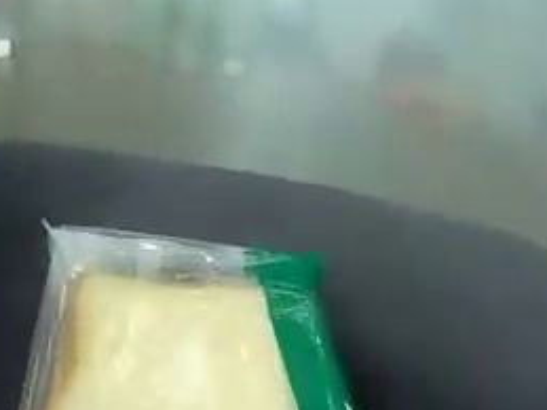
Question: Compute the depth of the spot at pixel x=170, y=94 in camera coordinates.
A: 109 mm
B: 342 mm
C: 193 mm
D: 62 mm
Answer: B

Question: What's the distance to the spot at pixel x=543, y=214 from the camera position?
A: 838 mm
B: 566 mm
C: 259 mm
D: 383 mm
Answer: D

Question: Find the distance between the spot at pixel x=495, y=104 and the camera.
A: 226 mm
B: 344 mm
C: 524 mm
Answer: B

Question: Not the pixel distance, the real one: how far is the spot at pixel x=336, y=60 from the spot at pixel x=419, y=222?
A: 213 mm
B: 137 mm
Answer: B

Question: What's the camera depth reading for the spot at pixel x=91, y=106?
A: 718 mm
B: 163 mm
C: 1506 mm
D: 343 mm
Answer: D

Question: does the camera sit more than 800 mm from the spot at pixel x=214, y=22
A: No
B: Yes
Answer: A

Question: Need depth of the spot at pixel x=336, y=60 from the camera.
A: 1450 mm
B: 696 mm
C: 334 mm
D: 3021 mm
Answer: C

